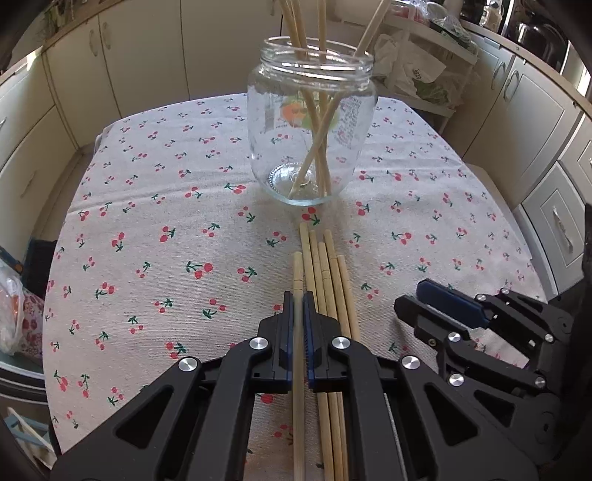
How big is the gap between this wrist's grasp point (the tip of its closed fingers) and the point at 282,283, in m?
0.02

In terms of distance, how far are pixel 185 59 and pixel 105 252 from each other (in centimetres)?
88.4

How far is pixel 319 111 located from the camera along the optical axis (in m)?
0.11

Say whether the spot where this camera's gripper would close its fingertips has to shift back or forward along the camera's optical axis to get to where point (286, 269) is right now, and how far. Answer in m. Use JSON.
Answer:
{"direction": "forward", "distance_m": 0.020}

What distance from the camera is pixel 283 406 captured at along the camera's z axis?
10.4cm

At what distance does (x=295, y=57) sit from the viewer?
8.8 cm

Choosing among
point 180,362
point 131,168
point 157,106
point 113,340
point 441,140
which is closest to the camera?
point 180,362

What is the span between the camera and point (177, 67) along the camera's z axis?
0.61 m

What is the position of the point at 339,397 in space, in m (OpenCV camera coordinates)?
(0.026, 0.092, 0.108)

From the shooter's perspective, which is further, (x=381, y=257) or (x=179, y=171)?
(x=179, y=171)

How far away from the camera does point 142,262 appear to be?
0.14 m

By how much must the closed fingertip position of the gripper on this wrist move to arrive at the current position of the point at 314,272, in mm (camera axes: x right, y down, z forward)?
(14, -14, 20)

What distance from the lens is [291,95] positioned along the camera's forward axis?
100 mm

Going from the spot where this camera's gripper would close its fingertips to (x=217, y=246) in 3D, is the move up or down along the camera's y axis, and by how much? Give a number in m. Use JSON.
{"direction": "up", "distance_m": 0.031}

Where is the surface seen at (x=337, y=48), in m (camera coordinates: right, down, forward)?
(0.029, -0.126, 0.108)

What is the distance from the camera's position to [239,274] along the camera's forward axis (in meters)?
0.14

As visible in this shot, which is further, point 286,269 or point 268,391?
point 286,269

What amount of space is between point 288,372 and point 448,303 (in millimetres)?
117

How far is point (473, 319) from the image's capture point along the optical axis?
0.10 meters

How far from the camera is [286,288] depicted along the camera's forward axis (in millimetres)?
144

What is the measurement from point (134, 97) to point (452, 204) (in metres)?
1.14

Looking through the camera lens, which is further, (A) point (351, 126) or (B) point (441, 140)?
(B) point (441, 140)

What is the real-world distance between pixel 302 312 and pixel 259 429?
75 millimetres

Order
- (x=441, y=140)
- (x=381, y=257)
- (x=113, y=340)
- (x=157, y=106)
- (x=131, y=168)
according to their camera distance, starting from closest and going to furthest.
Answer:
(x=113, y=340)
(x=381, y=257)
(x=131, y=168)
(x=441, y=140)
(x=157, y=106)

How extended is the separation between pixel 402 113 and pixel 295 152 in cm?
28.4

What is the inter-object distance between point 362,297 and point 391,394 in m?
0.08

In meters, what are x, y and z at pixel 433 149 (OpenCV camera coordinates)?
(0.194, -0.127, 0.256)
